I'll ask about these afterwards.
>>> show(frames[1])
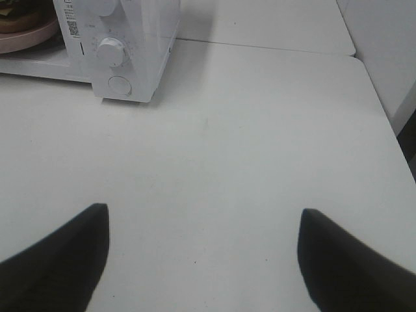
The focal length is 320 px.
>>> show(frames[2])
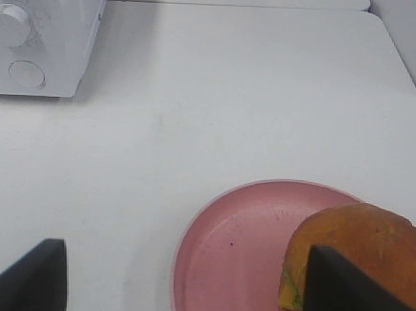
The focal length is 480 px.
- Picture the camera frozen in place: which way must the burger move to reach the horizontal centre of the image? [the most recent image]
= left
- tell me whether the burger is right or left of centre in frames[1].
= left
